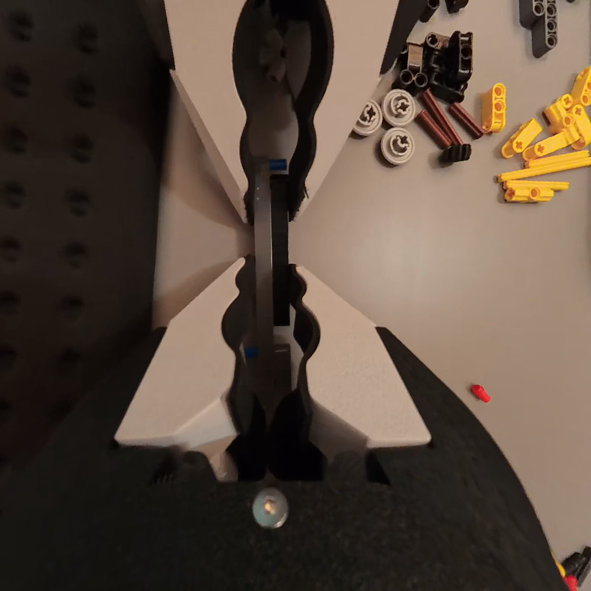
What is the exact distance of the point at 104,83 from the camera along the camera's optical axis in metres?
0.119

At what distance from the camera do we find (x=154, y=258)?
0.138 m

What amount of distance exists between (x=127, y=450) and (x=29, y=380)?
0.092m

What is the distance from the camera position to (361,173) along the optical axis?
0.164 m

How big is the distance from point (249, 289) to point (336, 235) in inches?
2.42

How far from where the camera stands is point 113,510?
0.047 metres

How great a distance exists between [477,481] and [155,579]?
5.7cm

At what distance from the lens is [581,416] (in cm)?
19.6

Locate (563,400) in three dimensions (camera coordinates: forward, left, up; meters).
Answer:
(0.193, -0.160, -0.063)

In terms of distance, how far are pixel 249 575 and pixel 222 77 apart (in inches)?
4.81

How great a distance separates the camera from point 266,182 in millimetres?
143

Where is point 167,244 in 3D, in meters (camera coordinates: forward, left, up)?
(0.144, 0.063, 0.025)

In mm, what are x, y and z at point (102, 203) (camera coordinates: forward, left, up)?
(120, 80, 38)

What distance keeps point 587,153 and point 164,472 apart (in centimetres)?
25.9

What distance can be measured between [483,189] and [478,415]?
129mm

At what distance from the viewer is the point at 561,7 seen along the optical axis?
0.186 metres

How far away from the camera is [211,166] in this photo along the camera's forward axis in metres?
0.147

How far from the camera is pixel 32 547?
0.149 ft
